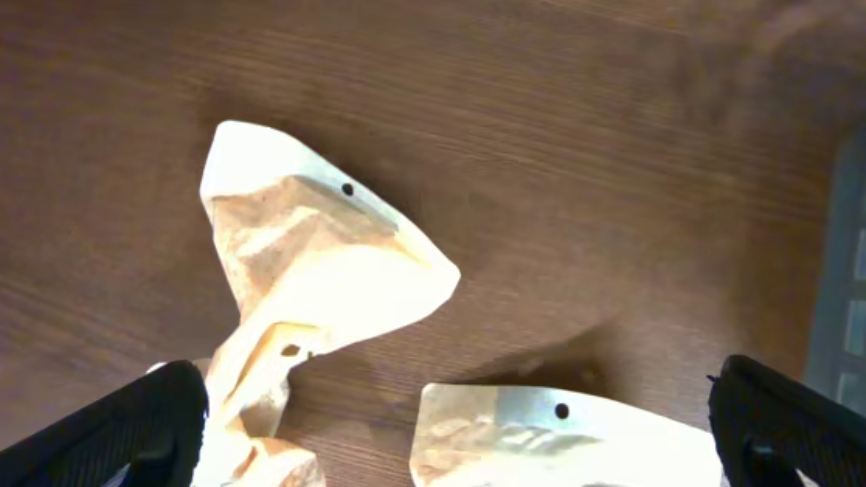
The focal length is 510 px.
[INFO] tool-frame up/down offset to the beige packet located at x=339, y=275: 67 mm down
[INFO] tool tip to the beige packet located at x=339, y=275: 167 mm
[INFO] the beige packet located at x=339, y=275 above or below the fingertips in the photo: above
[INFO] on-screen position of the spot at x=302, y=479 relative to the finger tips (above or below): below
